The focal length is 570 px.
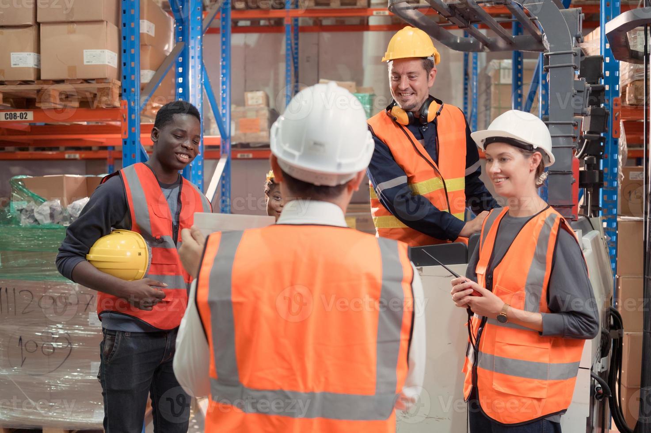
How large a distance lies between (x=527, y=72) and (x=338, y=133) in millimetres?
6657

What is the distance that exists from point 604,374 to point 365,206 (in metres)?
4.60

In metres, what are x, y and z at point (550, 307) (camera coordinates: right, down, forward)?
(0.86, 0.35, 2.17)

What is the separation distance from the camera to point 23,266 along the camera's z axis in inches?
170

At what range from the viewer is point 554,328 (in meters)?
2.09

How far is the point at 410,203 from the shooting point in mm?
3064

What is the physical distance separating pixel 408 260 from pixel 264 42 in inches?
325

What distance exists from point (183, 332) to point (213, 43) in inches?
334

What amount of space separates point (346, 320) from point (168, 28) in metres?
4.11

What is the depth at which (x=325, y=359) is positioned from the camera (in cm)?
131

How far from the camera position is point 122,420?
2461 millimetres

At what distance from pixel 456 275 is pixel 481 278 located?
0.11 meters

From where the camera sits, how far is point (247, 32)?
8875 mm

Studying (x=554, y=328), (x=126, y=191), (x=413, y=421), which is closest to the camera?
(x=554, y=328)

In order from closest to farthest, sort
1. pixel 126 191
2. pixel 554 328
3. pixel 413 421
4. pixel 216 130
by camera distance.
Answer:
pixel 554 328 < pixel 126 191 < pixel 413 421 < pixel 216 130

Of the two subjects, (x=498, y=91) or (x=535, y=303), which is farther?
(x=498, y=91)

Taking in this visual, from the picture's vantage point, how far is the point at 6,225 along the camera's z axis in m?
4.30

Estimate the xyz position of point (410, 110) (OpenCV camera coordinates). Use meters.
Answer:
(0.49, -0.61, 3.25)

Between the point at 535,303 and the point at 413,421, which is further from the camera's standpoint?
the point at 413,421

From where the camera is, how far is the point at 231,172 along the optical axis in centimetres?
907

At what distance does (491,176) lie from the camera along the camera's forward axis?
2.31 meters

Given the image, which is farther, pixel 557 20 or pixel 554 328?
pixel 557 20

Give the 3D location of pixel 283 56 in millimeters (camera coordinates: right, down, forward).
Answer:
(-665, -2536, 9008)
